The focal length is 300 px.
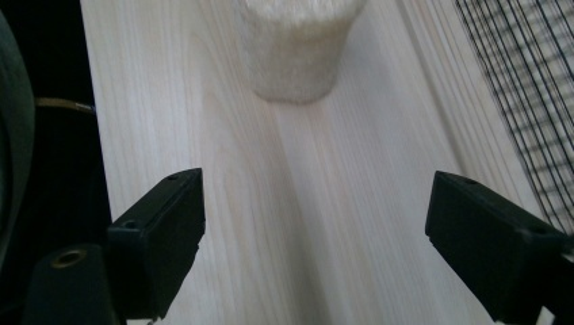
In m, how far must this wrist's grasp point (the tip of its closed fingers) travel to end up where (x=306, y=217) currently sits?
0.064

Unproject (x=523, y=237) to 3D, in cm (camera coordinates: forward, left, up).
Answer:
(6.2, -5.1, -1.6)

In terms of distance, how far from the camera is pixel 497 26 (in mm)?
196

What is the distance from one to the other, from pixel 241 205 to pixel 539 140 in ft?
0.613

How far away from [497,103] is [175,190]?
201mm

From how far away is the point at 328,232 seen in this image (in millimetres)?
170

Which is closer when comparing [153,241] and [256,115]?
[153,241]

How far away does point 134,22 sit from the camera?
19.5cm

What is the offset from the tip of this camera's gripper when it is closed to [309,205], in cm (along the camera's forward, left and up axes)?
(6.1, -0.5, -1.9)

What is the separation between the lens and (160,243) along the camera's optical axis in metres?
0.069

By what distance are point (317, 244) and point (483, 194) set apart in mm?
105

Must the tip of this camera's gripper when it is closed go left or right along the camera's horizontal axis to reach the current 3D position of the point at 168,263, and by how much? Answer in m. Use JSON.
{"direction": "left", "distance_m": 0.038}

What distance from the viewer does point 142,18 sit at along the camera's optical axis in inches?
7.71

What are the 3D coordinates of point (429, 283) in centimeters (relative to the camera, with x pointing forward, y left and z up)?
(16.4, -8.1, -6.8)

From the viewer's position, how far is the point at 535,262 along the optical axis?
0.062m

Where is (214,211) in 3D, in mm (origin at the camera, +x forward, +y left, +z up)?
(172, 42, -29)

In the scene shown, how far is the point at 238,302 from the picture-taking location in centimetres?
16.2

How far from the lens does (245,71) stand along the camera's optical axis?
0.610 feet

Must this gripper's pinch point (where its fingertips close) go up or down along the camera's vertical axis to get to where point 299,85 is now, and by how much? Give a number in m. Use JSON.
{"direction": "up", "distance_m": 0.049}

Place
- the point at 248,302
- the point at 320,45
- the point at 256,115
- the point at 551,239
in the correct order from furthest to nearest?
the point at 256,115 > the point at 248,302 > the point at 320,45 > the point at 551,239

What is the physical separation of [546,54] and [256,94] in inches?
7.52

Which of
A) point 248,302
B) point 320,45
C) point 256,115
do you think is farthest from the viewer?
point 256,115

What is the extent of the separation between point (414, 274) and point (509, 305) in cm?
10.6

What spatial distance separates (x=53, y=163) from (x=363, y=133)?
27.4cm

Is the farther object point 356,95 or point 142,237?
point 356,95

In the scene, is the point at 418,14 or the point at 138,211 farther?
the point at 418,14

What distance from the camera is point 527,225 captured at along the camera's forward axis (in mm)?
64
